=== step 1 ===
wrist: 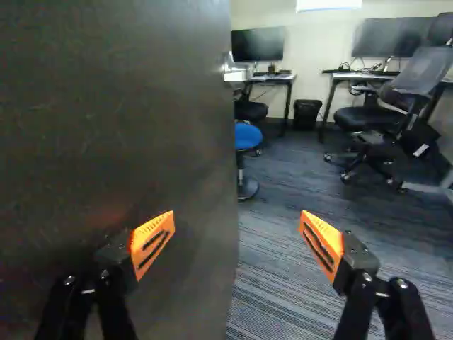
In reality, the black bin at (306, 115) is 0.33 m wide.
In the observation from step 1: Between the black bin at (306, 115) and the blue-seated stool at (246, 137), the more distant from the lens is the black bin.
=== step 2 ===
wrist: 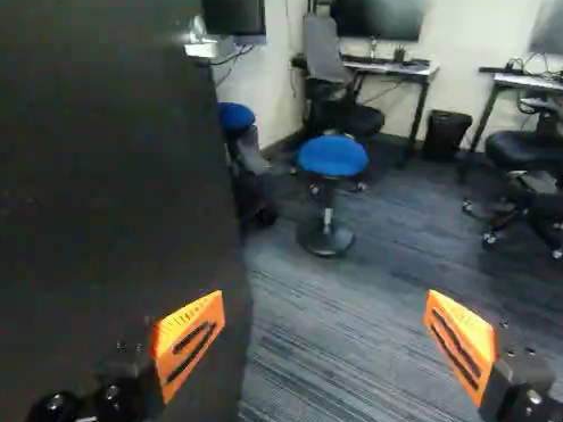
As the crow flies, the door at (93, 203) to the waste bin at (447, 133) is 2.75 m.
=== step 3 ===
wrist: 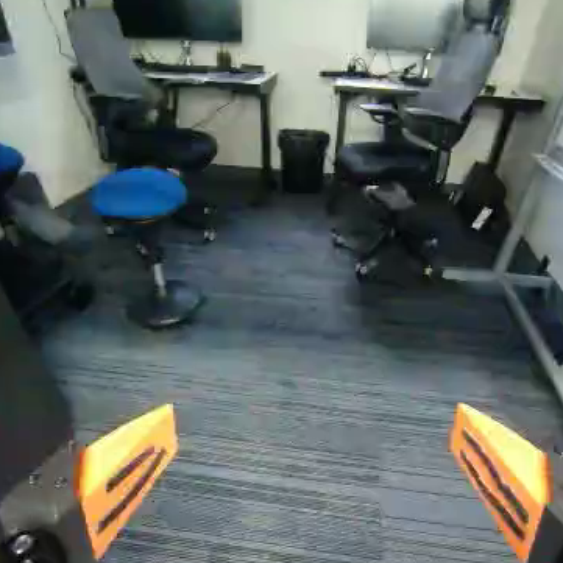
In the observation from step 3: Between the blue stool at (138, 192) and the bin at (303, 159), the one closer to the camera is the blue stool.
